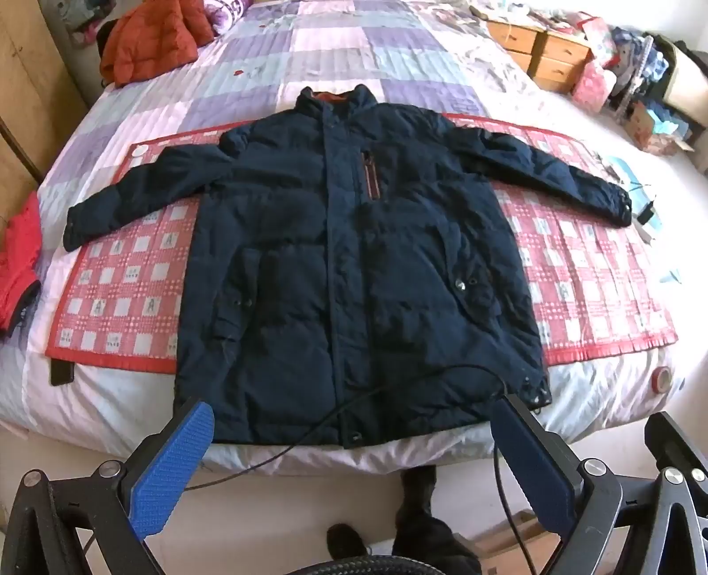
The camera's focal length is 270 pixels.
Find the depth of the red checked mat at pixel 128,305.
45.1 centimetres

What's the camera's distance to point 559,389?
38.7 centimetres

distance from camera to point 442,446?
37.6 centimetres

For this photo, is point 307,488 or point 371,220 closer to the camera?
point 371,220

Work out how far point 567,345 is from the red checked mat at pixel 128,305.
84.1 centimetres

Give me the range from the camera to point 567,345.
40.8 centimetres

